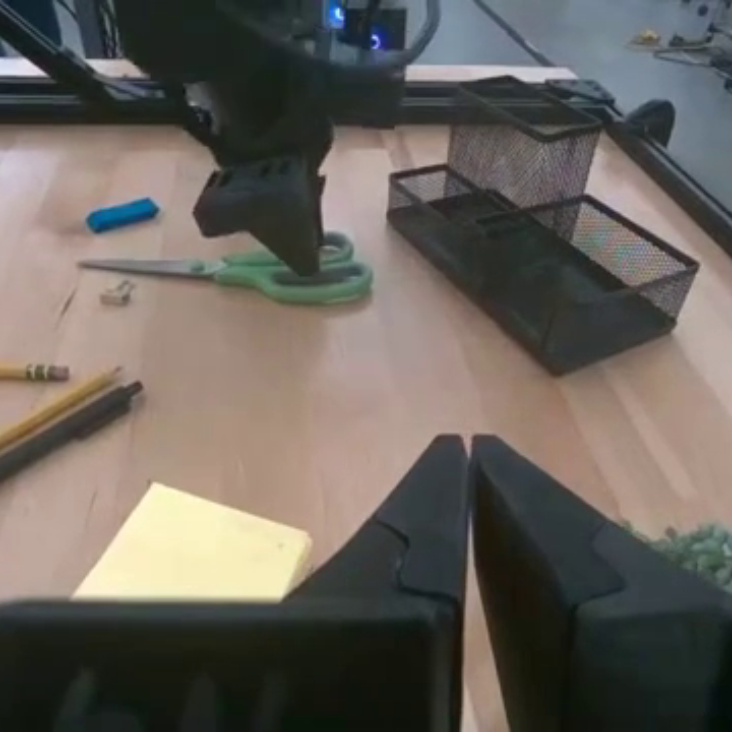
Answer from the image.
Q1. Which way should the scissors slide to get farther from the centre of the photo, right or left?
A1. Left.

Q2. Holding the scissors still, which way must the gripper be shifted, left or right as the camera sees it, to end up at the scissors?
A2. Left.

